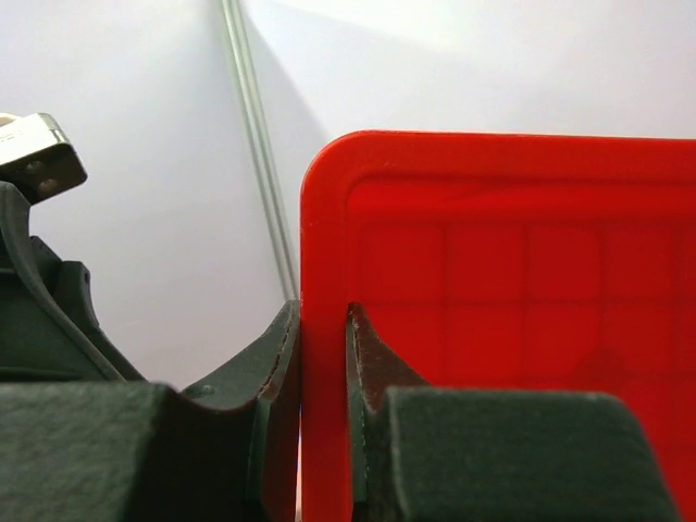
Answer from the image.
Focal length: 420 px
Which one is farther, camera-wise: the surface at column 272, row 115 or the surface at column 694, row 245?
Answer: the surface at column 272, row 115
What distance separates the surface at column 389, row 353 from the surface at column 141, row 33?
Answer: 830 mm
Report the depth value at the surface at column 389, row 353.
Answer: 97 mm
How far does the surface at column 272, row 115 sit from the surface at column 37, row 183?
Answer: 570 mm
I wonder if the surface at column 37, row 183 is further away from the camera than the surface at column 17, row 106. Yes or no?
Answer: no
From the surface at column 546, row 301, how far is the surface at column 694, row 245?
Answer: 73 mm
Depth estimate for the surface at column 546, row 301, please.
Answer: 186 mm
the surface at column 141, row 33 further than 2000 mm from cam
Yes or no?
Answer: no
